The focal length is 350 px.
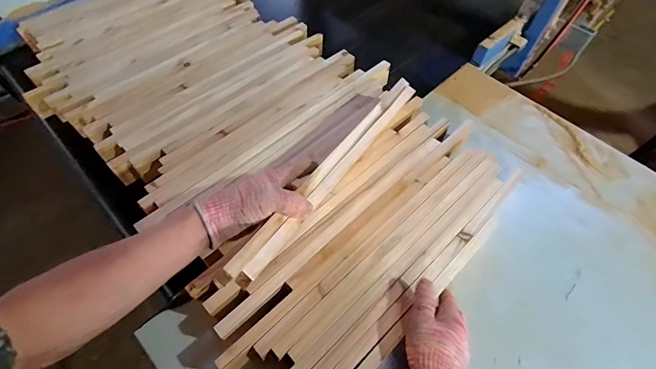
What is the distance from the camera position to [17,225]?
1.711 m

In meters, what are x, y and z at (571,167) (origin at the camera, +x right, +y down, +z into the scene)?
(0.497, -0.034, 0.707)

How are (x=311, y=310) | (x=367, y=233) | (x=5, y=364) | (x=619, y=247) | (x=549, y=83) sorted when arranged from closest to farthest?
(x=5, y=364), (x=311, y=310), (x=367, y=233), (x=619, y=247), (x=549, y=83)

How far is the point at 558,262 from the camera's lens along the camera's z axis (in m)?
0.607

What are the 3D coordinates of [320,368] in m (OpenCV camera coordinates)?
(-0.010, 0.239, 0.448)

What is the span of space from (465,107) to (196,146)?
1.931ft

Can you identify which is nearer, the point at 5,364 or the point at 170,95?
the point at 5,364

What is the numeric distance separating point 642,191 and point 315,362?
0.708 metres

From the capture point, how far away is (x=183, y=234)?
41.2cm

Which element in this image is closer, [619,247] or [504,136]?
[619,247]

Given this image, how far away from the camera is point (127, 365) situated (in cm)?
123.4

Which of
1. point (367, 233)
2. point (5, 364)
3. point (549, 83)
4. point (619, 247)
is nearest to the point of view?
point (5, 364)

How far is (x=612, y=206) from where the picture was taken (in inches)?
26.55

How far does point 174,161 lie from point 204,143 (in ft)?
0.205

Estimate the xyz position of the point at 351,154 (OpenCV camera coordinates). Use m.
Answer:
(0.037, -0.046, 0.537)

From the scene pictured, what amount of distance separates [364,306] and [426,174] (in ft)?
0.860

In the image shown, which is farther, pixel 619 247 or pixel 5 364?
pixel 619 247

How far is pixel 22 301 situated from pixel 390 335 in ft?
1.356

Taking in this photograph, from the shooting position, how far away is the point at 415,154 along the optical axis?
64.3 cm

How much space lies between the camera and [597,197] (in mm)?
681

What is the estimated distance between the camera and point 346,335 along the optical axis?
1.544 feet

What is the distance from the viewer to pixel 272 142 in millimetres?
657

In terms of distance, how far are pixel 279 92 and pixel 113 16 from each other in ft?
1.605
